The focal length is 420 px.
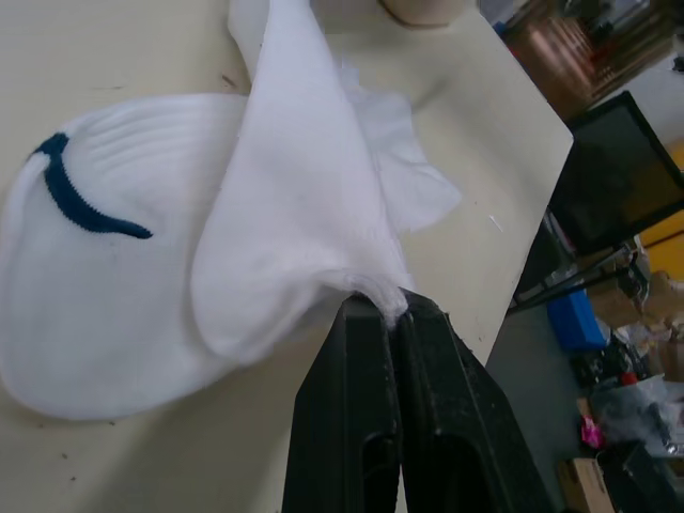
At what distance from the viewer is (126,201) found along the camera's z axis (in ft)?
0.389

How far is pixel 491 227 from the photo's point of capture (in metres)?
0.276

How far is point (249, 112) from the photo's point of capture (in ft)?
0.447

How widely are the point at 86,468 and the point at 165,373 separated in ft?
0.083

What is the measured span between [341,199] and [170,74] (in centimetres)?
9.5

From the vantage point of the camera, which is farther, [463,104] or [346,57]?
[463,104]

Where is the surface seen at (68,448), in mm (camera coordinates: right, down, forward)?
(-60, 42, 92)

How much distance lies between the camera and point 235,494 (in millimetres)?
107

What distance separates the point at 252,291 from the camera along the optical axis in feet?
0.356

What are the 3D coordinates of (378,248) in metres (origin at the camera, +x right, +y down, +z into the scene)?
(0.009, -0.002, 0.112)

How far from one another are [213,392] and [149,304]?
0.029 m

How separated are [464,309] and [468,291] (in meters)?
0.014

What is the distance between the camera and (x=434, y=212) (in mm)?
219

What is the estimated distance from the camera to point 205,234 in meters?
0.116

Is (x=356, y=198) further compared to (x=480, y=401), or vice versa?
(x=356, y=198)

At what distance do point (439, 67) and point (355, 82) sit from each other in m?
0.154

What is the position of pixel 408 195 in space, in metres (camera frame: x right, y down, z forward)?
(0.032, -0.031, 0.209)

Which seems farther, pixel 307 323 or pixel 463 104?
pixel 463 104

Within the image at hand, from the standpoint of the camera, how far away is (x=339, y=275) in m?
0.097

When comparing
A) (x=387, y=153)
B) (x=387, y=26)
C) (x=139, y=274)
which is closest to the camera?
(x=139, y=274)

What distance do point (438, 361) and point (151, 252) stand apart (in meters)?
0.082

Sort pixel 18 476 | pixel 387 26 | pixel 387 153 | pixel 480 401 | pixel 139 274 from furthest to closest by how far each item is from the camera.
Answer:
pixel 387 26 > pixel 387 153 > pixel 139 274 > pixel 18 476 > pixel 480 401

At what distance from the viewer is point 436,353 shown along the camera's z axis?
0.227 ft
